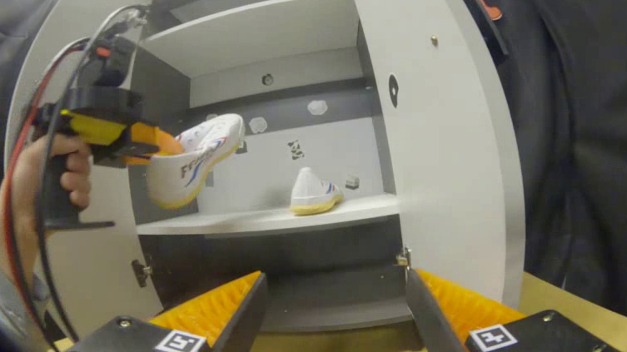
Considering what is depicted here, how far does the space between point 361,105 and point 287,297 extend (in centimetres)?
53.3

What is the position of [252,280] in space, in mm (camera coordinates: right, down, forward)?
(-35, 67, 138)

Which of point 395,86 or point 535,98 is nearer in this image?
point 395,86

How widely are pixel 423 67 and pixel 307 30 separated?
1.589 ft

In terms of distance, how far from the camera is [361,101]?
2.133 ft

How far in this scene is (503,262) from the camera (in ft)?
0.358

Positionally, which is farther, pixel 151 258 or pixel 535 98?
pixel 535 98

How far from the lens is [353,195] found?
0.652 m

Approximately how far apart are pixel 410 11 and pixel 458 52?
8.7cm

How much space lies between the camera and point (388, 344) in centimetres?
39.3

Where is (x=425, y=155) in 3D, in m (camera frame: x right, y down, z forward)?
(0.098, -0.020, 0.220)

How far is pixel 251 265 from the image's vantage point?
61.9cm

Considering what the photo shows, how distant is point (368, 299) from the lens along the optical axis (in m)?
0.399

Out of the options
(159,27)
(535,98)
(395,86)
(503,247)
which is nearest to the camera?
(503,247)

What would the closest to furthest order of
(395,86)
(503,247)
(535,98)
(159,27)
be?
(503,247), (395,86), (159,27), (535,98)

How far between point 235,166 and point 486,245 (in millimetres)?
641

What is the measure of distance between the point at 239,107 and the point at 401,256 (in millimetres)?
579

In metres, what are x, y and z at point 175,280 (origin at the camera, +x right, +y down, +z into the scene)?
(-0.298, 0.253, 0.475)

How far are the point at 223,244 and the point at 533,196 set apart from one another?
0.960 m

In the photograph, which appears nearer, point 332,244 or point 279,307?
point 279,307

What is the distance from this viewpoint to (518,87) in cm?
65.2

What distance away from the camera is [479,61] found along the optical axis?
0.362ft

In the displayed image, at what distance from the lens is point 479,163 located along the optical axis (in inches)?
5.12
